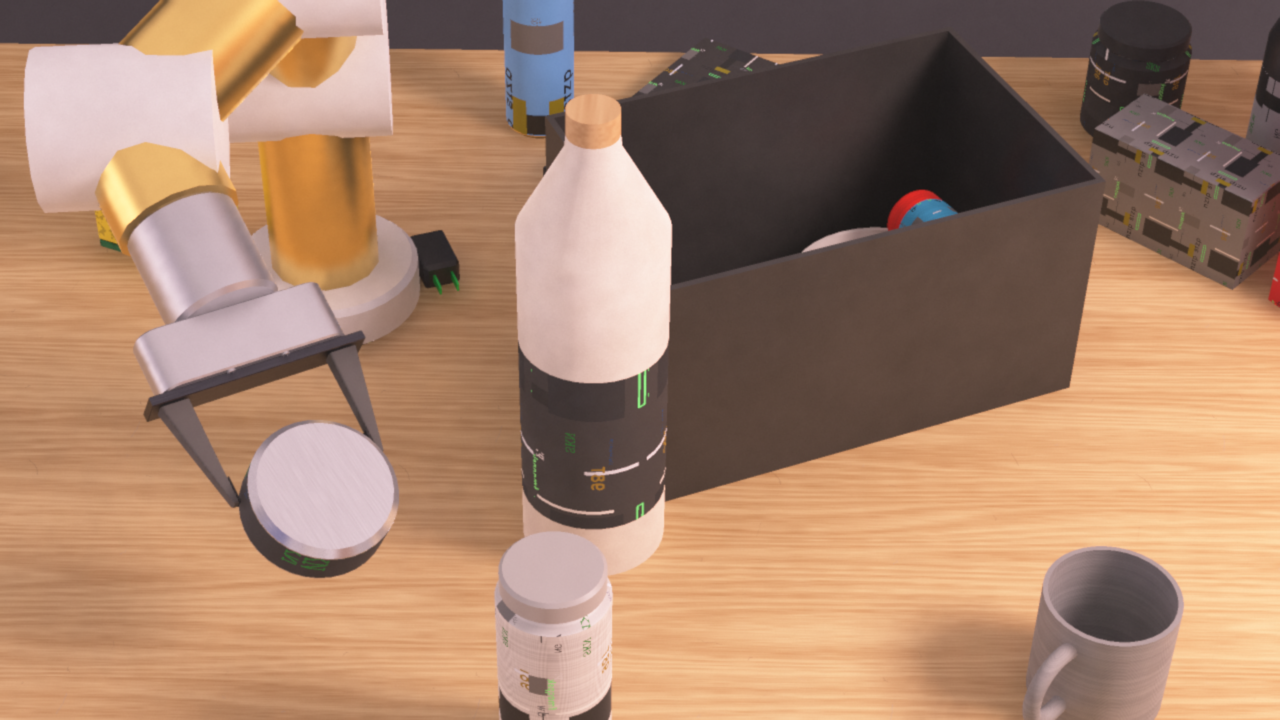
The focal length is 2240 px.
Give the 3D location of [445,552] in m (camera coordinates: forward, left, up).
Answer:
(1.384, 0.120, -0.119)

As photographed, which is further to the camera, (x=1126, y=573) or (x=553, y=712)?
(x=1126, y=573)

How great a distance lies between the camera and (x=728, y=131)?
151.8cm

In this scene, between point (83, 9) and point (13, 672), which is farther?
point (83, 9)

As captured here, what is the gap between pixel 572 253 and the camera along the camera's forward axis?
4.004 ft

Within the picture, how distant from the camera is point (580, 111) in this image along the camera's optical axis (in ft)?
3.948

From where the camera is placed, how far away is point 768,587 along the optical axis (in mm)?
1365

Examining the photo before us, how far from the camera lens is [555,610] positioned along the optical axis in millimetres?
1146

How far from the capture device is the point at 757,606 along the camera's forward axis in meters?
1.352

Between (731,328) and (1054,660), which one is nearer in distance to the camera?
(1054,660)

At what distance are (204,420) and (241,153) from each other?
31.1cm

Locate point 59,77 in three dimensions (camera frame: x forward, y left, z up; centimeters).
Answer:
(128.0, 33.2, 16.2)

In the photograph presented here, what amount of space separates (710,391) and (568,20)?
16.52 inches

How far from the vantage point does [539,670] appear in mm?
1171

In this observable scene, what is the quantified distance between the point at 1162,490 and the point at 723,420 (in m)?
0.289

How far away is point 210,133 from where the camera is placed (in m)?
1.281

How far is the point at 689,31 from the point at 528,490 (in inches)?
30.77

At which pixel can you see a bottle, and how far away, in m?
(594, 343), 1.253 m

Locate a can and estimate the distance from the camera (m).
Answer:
[318, 499], 1.228 m
